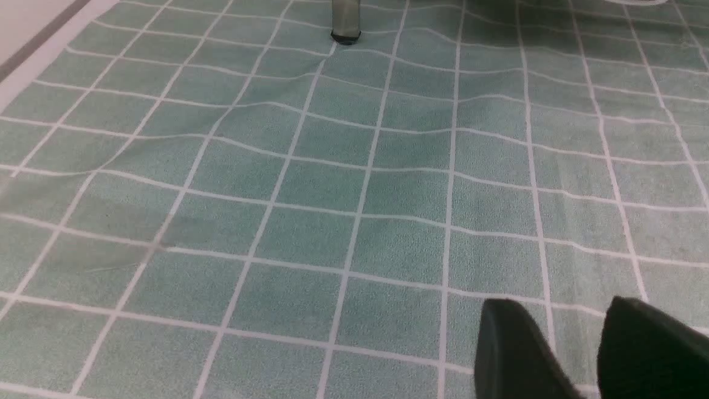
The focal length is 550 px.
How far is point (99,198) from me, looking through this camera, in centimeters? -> Around 30.3 cm.
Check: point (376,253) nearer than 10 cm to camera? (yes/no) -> no
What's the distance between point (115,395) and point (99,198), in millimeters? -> About 121 mm, straight-line.
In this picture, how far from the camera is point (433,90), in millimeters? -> About 388 mm.
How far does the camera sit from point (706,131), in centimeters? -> 36.4 cm or so.
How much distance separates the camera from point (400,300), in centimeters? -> It's 26.0 cm away.
